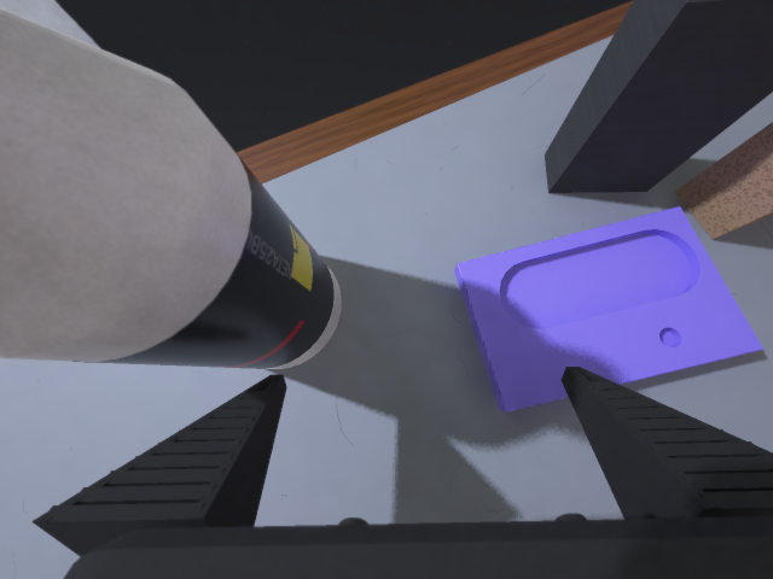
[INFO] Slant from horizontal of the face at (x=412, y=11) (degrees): 90 deg
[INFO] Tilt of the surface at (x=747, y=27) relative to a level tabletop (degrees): 90 deg
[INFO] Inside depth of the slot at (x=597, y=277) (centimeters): 0.5 centimeters
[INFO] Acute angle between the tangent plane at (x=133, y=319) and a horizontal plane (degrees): 90 deg
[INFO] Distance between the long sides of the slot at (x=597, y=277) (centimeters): 3.2 centimeters
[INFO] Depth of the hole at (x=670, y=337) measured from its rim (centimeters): 0.4 centimeters
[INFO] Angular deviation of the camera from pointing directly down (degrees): 16 deg
